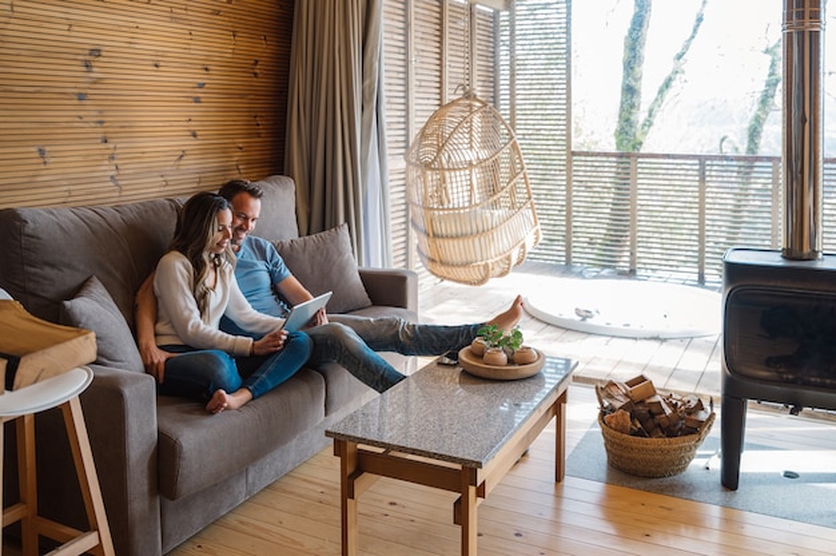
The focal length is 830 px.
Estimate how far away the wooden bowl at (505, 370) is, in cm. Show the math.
Edges: (458, 361), (544, 366)
Physical size ≈ 27.8 cm
Size in pixels = √((544 - 458)² + (366 - 361)²) = 86 px
Distance from the camera = focal length · physical size / size in pixels = 830 · 27.8 / 86 = 268.3 cm
